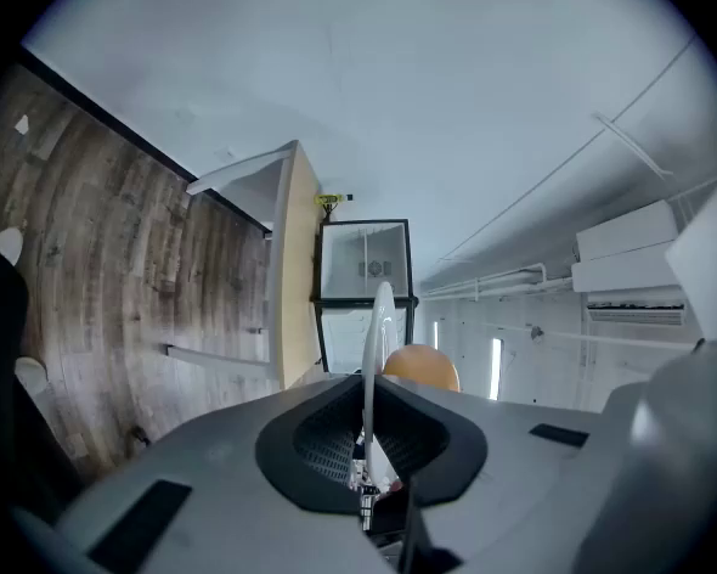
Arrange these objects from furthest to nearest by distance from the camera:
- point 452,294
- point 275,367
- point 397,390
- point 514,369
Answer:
point 452,294
point 514,369
point 275,367
point 397,390

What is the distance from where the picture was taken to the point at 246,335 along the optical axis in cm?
134.4

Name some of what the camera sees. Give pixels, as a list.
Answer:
- plate (376, 342)
- bun (421, 366)

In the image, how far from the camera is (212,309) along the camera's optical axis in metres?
1.015

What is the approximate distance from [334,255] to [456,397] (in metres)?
1.060

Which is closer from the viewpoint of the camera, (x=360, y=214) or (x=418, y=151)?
(x=418, y=151)

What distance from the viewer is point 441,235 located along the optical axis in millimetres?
1752

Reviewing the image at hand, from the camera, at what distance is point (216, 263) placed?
42.01 inches

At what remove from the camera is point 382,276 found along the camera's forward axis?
104.7cm

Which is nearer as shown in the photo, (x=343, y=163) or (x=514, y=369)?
(x=343, y=163)

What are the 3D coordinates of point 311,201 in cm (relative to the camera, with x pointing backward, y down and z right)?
(-86.4, -43.4, -23.7)

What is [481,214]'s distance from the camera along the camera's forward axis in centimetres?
125.5

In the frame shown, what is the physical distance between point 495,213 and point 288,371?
1.704 m

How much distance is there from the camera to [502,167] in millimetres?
718

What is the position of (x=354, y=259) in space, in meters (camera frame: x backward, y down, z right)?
(-1.081, -0.163, -0.025)

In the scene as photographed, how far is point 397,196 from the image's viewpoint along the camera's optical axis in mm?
1121

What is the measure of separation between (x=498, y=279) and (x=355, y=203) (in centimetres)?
208.5

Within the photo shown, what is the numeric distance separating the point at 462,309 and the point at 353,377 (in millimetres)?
5008
